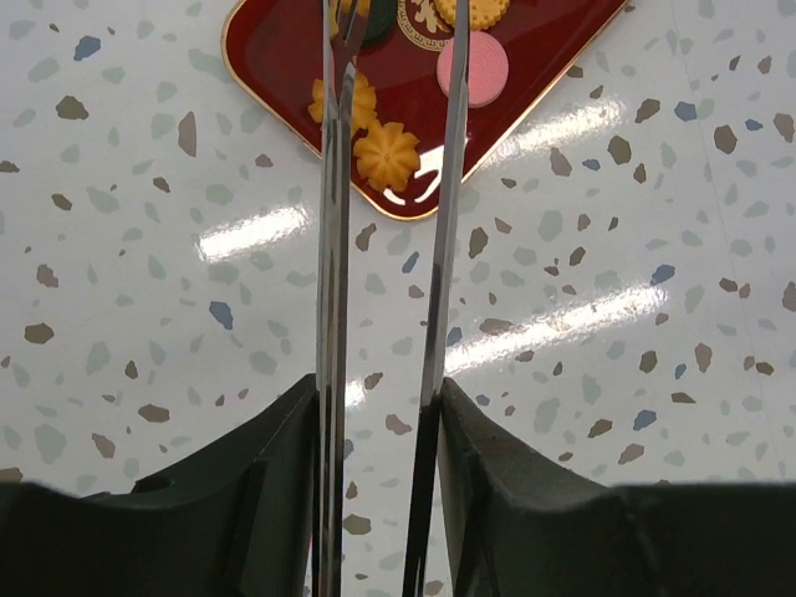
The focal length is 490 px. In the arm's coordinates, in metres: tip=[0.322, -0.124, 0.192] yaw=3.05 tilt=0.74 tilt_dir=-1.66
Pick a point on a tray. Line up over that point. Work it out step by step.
Tray: at (271, 52)
Spot straight below the gripper: (389, 311)
Gap right in the image: about -0.074 m
Gap up in the image: about 0.163 m
Image right, in the arm's axes = (cos(yaw), sin(yaw)) = (cos(3.05), sin(3.05)) = (-0.996, 0.091)
Image up, in the arm's axes = (-sin(yaw), cos(yaw)) = (-0.091, -0.996)
Move = gap right * image right + gap up * image up = -0.074 * (-0.996, 0.091) + 0.163 * (-0.091, -0.996) = (0.059, -0.169) m
Target = tip + move = (0.322, -0.124) + (0.059, -0.169) = (0.381, -0.293) m
Length of the move = sqrt(0.059^2 + (-0.169)^2) = 0.179 m
Already lined up (within 0.02 m)? 0.179 >= 0.02, so no
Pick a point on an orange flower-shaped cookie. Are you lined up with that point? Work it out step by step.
Orange flower-shaped cookie: at (388, 156)
Spot straight below the gripper: (389, 311)
Gap right in the image: about -0.001 m
Gap up in the image: about 0.098 m
Image right, in the arm's axes = (cos(yaw), sin(yaw)) = (cos(3.05), sin(3.05)) = (-0.996, 0.091)
Image up, in the arm's axes = (-sin(yaw), cos(yaw)) = (-0.091, -0.996)
Move = gap right * image right + gap up * image up = -0.001 * (-0.996, 0.091) + 0.098 * (-0.091, -0.996) = (-0.008, -0.098) m
Target = tip + move = (0.322, -0.124) + (-0.008, -0.098) = (0.314, -0.222) m
Length of the move = sqrt((-0.008)^2 + (-0.098)^2) = 0.098 m
Lined up (within 0.02 m)? 0.098 >= 0.02, so no
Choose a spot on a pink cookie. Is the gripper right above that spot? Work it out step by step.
Pink cookie: at (488, 55)
Spot straight below the gripper: (389, 311)
Gap right in the image: about 0.060 m
Gap up in the image: about 0.161 m
Image right, in the arm's axes = (cos(yaw), sin(yaw)) = (cos(3.05), sin(3.05)) = (-0.996, 0.091)
Image up, in the arm's axes = (-sin(yaw), cos(yaw)) = (-0.091, -0.996)
Move = gap right * image right + gap up * image up = 0.060 * (-0.996, 0.091) + 0.161 * (-0.091, -0.996) = (-0.074, -0.155) m
Target = tip + move = (0.322, -0.124) + (-0.074, -0.155) = (0.248, -0.279) m
Length of the move = sqrt((-0.074)^2 + (-0.155)^2) = 0.172 m
Lined up (within 0.02 m)? 0.172 >= 0.02, so no
